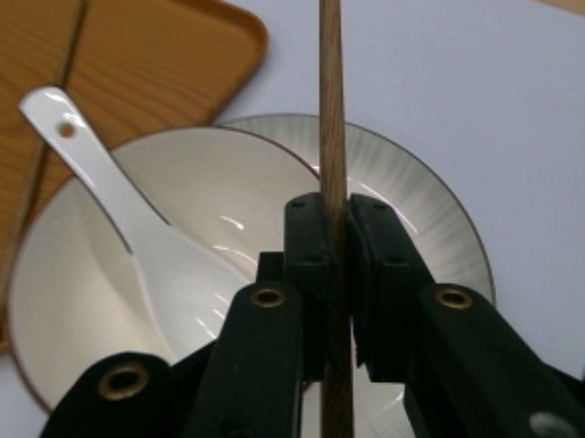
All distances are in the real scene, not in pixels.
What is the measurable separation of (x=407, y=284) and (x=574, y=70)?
29.0 centimetres

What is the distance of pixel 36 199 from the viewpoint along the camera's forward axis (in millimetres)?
237

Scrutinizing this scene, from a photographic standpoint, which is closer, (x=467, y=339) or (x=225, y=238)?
(x=467, y=339)

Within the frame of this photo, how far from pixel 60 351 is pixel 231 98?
0.577ft

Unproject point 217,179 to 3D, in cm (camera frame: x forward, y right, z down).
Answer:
(18.0, -3.1, -1.7)

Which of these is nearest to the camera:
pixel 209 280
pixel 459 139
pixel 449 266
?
pixel 209 280

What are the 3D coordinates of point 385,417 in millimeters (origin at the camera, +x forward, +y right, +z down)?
(173, 37, 79)

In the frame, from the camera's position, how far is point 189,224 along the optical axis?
18.6cm

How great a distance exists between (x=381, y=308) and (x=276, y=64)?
242 mm

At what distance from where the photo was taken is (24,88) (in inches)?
10.74

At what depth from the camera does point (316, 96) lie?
0.273m

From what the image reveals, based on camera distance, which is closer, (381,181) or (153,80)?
(381,181)

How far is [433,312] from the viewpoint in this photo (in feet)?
0.224

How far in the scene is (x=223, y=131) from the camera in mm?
168

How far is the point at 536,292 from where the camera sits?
214mm

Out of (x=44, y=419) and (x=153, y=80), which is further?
(x=153, y=80)

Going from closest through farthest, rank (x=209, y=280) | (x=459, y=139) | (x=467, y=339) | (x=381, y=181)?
(x=467, y=339) < (x=209, y=280) < (x=381, y=181) < (x=459, y=139)

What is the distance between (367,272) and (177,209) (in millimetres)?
118

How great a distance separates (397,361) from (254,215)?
120 mm

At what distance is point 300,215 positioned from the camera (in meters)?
0.096

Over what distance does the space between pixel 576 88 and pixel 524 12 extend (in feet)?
0.251

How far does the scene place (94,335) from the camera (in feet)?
0.528

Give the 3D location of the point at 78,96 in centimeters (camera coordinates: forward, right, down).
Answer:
(27.0, -13.4, -7.7)
